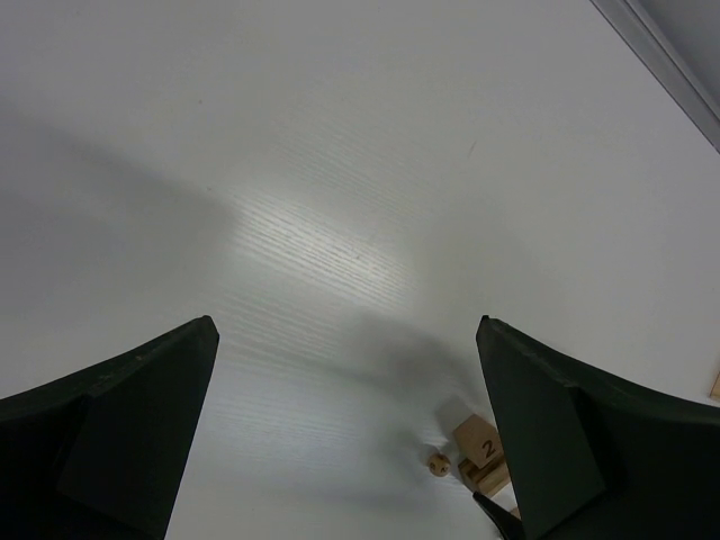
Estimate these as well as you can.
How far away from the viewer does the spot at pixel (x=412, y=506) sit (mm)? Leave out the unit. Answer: 416
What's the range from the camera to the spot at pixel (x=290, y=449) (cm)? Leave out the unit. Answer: 34.3
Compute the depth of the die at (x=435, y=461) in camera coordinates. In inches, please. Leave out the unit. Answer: 16.1
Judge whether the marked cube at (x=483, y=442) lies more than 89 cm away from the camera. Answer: nope
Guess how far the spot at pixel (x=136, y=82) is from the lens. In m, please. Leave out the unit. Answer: 0.249
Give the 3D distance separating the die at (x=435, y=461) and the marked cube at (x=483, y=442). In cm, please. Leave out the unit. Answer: 4.7
